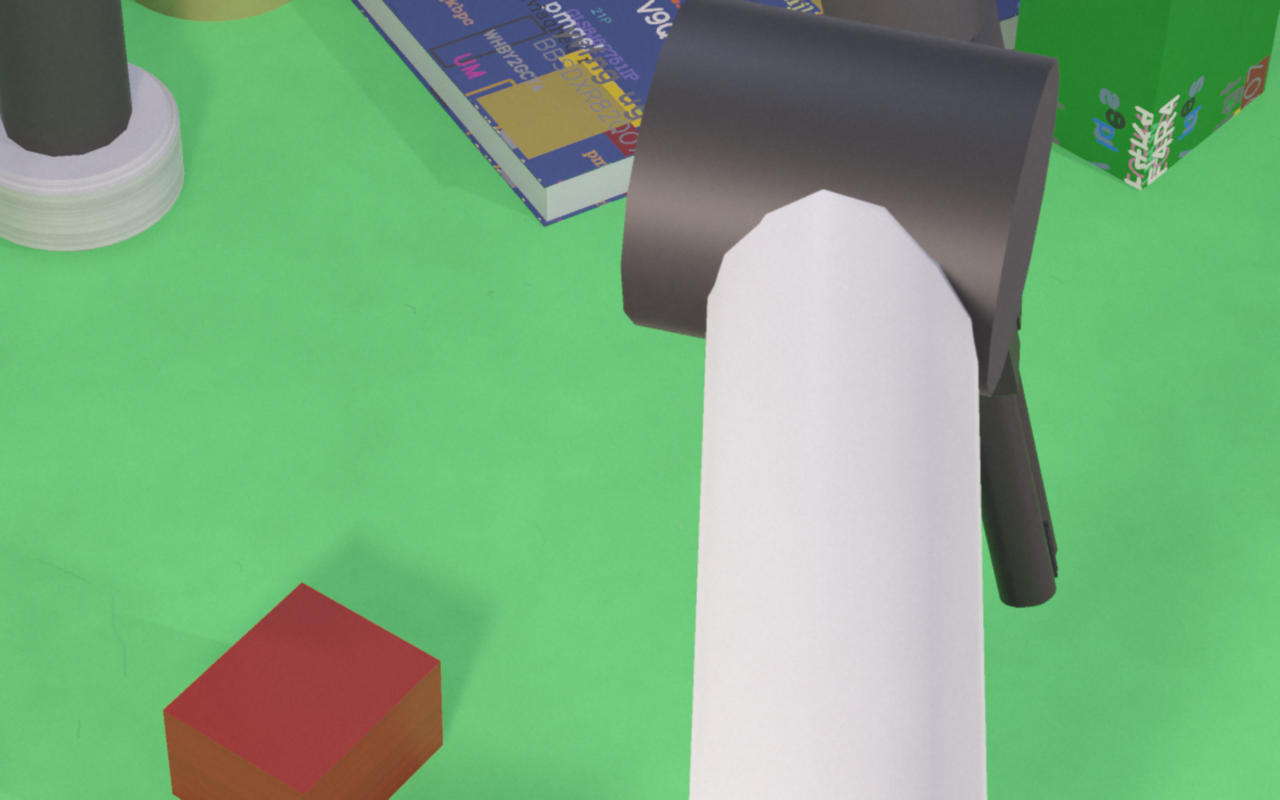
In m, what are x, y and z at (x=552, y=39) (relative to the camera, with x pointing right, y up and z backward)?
(-0.034, 0.141, -1.355)

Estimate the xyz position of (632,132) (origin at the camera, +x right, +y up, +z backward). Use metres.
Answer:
(-0.003, 0.101, -1.315)

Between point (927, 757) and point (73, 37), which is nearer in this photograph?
point (927, 757)

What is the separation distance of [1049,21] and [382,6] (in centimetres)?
26.6

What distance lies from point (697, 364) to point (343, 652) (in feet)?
0.709

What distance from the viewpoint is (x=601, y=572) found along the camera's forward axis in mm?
1179

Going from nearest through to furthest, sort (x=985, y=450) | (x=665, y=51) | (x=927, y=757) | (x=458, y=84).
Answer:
(x=927, y=757) < (x=665, y=51) < (x=985, y=450) < (x=458, y=84)

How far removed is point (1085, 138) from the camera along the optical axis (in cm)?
133.2

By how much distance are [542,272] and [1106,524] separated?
0.234 meters

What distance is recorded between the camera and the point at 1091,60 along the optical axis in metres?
1.308

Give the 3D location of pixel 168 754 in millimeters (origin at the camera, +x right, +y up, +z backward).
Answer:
(-148, -112, -1091)

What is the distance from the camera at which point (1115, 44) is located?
1.294m

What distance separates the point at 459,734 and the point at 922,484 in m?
0.557

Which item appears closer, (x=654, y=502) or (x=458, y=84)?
(x=654, y=502)

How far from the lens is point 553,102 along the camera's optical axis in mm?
1327

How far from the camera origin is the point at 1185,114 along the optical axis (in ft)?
4.340

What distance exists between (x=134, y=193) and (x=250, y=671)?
0.844 feet

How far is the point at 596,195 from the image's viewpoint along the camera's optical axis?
1.312 metres

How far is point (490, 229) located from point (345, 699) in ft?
0.903

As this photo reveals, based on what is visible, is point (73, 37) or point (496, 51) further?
point (496, 51)

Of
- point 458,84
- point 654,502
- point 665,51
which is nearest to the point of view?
point 665,51

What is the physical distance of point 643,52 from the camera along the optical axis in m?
1.350

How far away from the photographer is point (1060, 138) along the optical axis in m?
1.342
